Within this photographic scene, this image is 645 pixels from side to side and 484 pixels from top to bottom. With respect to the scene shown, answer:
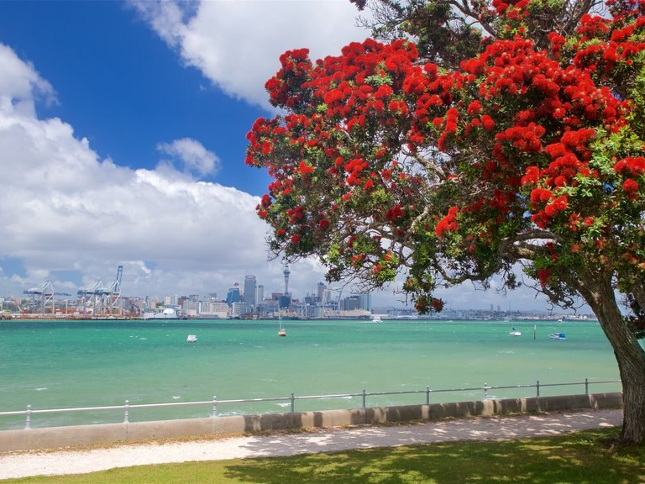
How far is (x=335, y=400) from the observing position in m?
28.8

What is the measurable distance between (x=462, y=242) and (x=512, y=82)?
3.45 meters

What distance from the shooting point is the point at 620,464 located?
992 cm

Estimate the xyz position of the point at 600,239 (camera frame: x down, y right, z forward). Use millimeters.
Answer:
(-36, 3274, 6354)

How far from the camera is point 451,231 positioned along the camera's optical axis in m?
8.60

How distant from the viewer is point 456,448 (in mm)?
11976

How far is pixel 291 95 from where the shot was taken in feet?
48.3

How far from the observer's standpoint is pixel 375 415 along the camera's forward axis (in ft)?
50.6

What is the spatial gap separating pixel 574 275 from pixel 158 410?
2183 cm

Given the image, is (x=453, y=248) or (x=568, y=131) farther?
(x=453, y=248)

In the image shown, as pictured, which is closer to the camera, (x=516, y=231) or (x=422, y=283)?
(x=516, y=231)

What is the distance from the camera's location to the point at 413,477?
31.0ft

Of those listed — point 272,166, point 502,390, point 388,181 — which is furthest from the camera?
point 502,390

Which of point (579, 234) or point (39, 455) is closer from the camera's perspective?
point (579, 234)

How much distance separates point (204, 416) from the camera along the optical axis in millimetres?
24241

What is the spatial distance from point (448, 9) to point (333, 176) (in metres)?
4.96

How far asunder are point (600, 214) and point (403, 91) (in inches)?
218

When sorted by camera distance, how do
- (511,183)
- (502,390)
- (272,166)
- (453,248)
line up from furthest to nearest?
(502,390) → (272,166) → (453,248) → (511,183)

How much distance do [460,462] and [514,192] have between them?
18.6 feet

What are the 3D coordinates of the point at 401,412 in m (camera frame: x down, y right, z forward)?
(4.80, 2.25, 15.63)

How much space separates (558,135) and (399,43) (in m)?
6.28

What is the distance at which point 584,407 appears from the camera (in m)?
17.5

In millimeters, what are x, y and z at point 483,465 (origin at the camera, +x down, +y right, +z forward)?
(4173, 3001, 10217)
